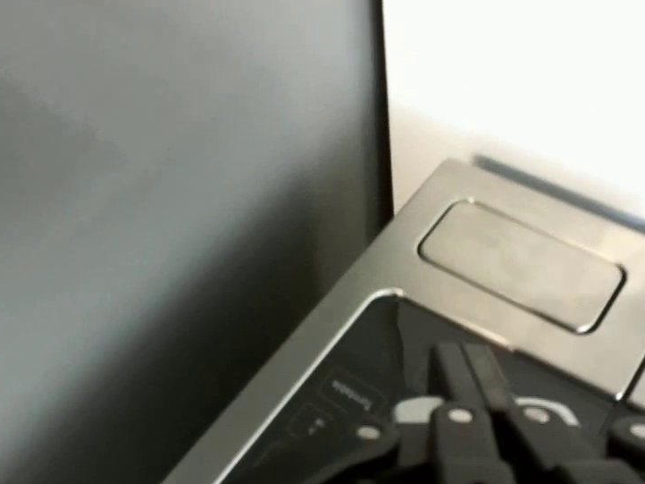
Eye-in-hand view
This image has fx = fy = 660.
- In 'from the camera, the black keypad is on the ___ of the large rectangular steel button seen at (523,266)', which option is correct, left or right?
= left
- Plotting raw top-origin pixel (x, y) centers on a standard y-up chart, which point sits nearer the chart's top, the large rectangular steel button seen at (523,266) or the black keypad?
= the black keypad
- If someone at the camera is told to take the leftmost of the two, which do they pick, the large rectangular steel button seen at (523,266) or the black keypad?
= the black keypad
